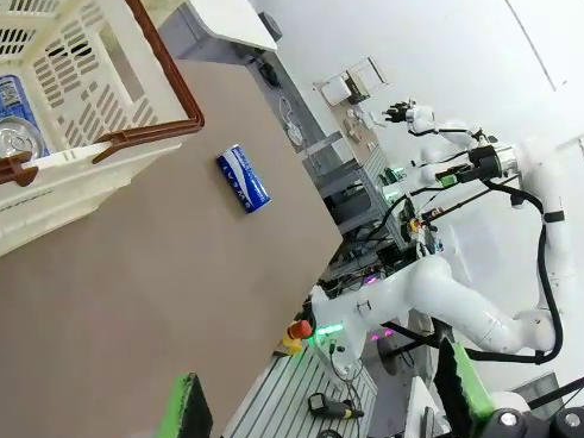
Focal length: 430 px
- What's the range from the camera to the spot at column 208, row 221?
- Roughly 0.74 meters
- What's the range from the camera to the spot at column 119, row 107?
- Roughly 0.46 meters
- What's the range from the camera to the spot at column 513, row 262?
- Roughly 3.70 meters
- What's the range from the camera to the spot at column 283, row 16?
- Roughly 4.21 meters
- What's the range from the camera to the spot at column 205, row 164?
- Roughly 0.81 meters
- What's the range from the camera to the spot at column 374, row 393?
- Roughly 1.31 meters
